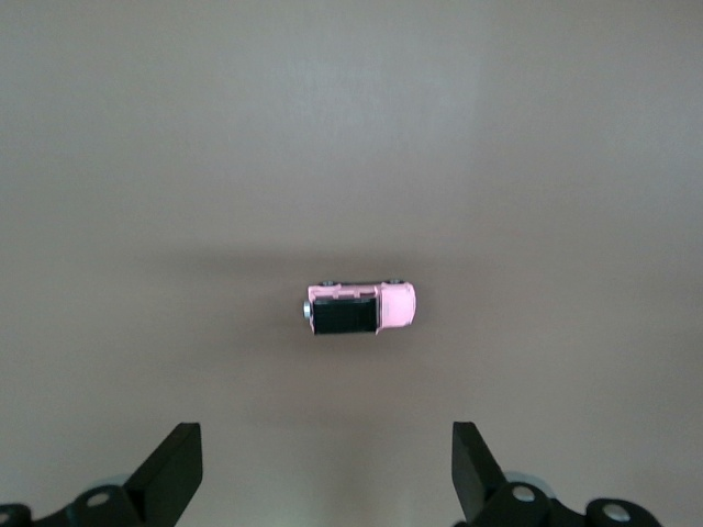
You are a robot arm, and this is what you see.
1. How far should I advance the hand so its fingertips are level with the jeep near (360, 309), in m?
0.309
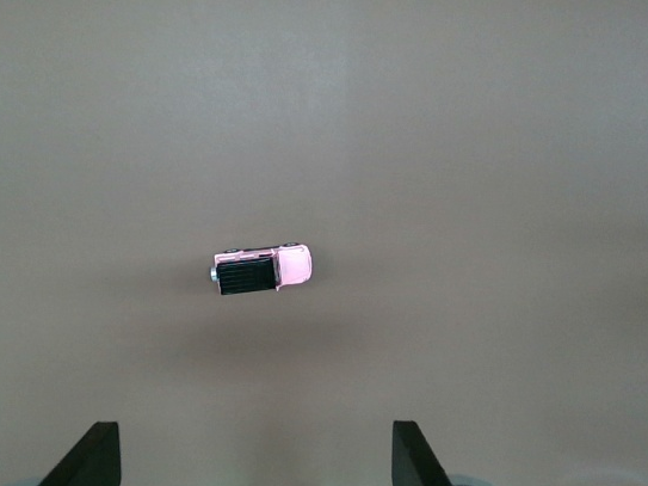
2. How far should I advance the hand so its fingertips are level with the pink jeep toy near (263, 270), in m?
0.424
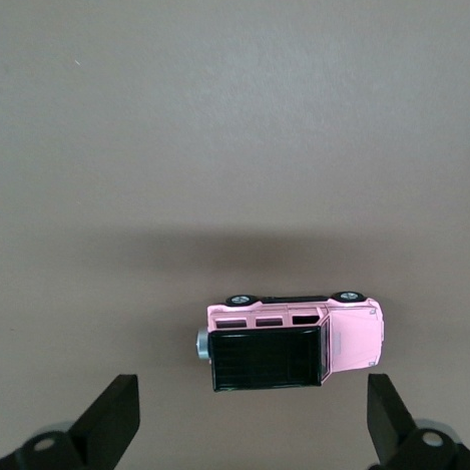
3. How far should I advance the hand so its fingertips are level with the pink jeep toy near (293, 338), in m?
0.082
